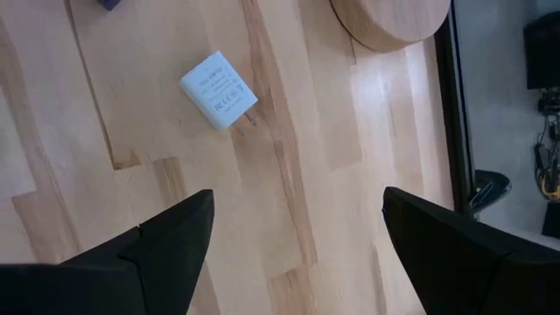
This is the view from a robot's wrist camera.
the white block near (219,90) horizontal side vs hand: Left.
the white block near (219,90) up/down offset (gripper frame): 3 cm up.
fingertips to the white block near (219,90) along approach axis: 11 cm.
